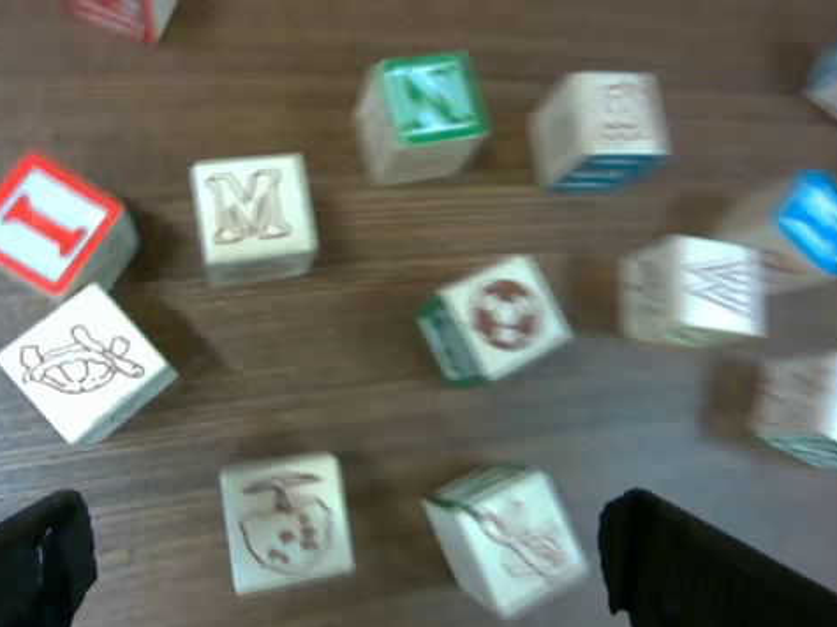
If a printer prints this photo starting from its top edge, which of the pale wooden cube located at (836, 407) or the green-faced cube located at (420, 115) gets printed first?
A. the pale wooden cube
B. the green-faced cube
B
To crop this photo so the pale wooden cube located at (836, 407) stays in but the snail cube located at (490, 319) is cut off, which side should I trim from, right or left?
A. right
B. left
B
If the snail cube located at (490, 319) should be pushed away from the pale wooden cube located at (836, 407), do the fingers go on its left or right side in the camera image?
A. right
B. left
A
